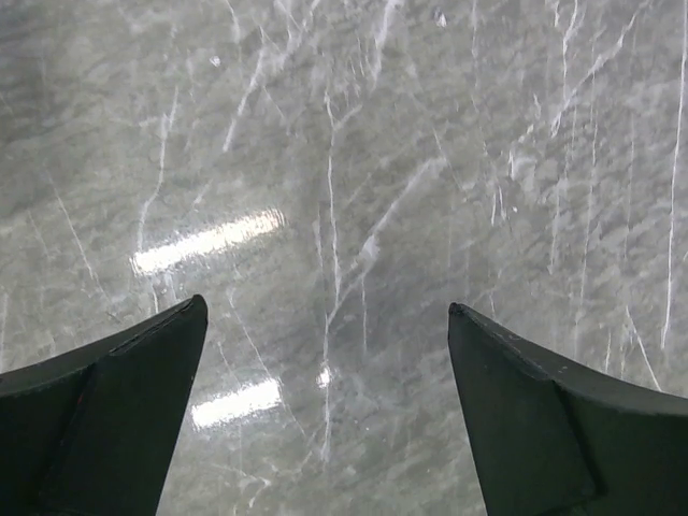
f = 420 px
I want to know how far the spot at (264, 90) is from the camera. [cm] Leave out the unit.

31.4

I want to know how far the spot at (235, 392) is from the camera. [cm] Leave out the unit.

31.4

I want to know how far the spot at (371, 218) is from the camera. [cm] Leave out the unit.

32.3

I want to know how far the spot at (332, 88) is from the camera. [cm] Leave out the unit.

31.9

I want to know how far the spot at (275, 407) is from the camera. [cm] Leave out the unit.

31.7

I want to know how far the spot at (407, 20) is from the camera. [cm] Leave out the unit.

32.5

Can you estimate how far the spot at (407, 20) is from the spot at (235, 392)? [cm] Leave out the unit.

31.4

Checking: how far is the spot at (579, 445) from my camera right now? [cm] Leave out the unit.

6.7

